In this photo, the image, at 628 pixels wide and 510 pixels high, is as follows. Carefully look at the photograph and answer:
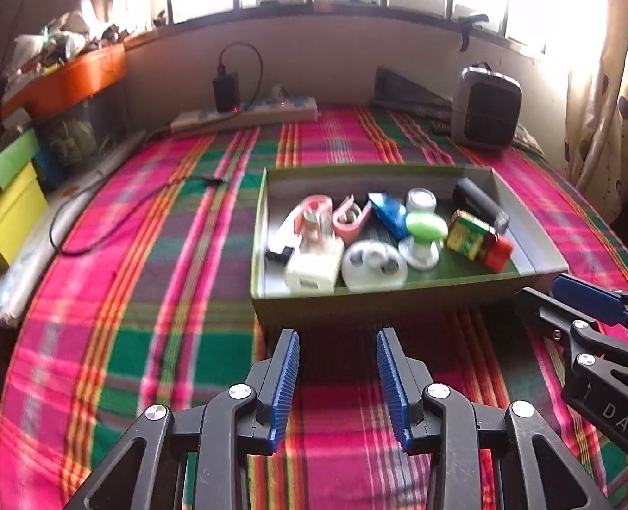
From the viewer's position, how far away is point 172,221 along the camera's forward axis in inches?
10.29

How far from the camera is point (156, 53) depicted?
404mm

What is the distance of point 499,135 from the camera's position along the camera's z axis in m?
0.355

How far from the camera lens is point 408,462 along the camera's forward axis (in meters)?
0.116

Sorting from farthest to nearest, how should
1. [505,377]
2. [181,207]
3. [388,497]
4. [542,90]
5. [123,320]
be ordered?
1. [542,90]
2. [181,207]
3. [123,320]
4. [505,377]
5. [388,497]

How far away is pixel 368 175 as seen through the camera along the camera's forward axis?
0.262m

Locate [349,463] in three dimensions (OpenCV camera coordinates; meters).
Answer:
(0.017, 0.108, 0.119)

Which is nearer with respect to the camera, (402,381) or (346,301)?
(402,381)

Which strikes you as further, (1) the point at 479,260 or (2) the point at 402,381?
(1) the point at 479,260

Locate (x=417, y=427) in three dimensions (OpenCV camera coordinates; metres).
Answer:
(0.028, 0.048, 0.065)

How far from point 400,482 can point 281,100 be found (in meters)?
0.526

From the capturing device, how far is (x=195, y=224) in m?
0.256

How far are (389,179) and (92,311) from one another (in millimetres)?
300

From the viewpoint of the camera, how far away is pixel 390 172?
261 millimetres

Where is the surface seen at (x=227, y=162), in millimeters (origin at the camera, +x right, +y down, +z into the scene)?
(-112, -119, 343)

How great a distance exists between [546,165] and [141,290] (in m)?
0.629

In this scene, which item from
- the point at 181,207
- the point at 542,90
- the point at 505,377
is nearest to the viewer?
the point at 505,377

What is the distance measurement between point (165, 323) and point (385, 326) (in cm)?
15.3

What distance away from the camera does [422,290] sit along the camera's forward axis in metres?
0.155

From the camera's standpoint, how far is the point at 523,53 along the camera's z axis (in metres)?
0.390

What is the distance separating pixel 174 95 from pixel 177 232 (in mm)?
413

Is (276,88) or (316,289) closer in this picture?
(316,289)

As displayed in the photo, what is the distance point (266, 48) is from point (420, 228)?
0.472 metres
